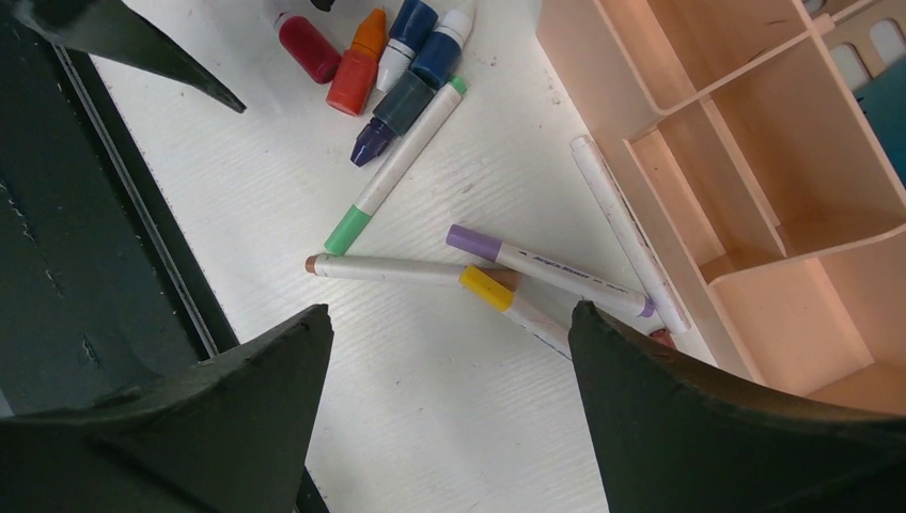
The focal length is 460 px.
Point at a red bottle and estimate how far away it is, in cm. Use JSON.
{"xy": [303, 42], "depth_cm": 25.3}
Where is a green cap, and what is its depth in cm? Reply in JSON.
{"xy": [357, 219], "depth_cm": 26.5}
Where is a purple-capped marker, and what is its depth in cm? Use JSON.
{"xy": [614, 298], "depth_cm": 25.5}
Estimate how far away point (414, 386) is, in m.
0.276
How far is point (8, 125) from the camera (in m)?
0.289
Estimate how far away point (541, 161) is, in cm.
26.4
